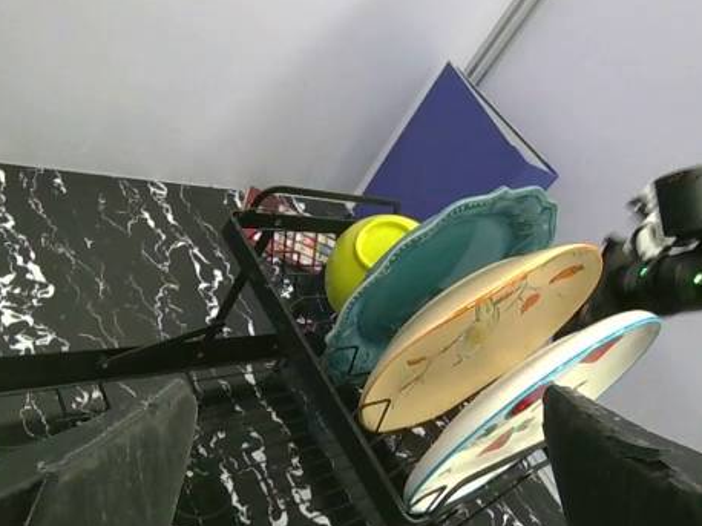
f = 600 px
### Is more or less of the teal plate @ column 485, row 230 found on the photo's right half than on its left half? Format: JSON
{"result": "more"}

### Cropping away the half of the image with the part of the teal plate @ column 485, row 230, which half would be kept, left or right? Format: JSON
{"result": "left"}

